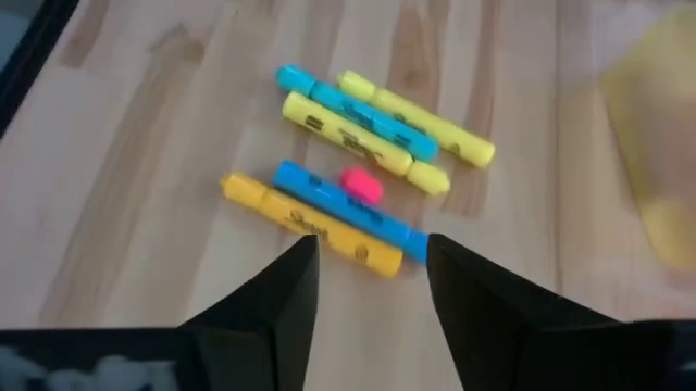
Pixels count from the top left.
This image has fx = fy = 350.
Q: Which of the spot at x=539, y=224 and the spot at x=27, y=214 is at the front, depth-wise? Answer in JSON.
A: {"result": "spot at x=27, y=214"}
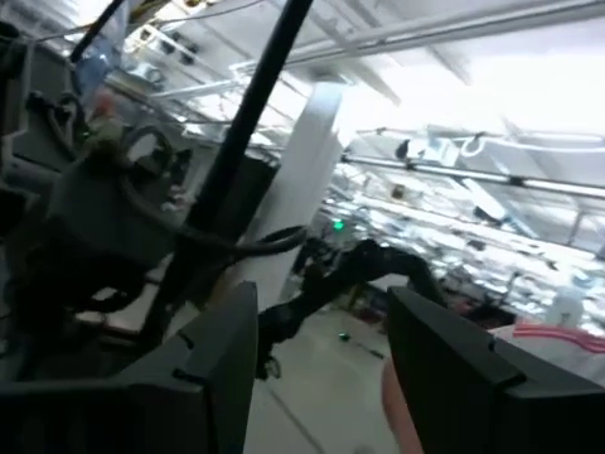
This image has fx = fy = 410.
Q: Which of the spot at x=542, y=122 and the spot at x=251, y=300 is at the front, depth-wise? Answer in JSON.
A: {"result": "spot at x=251, y=300"}
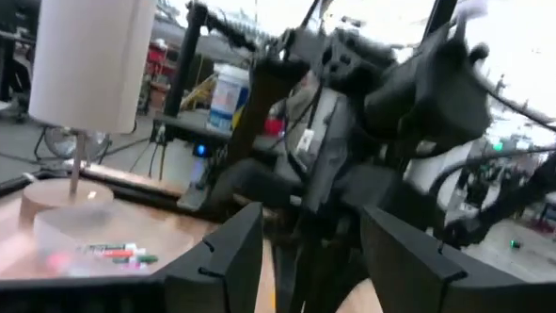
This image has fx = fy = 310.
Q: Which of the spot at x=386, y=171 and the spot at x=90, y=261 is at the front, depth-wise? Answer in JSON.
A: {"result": "spot at x=386, y=171"}
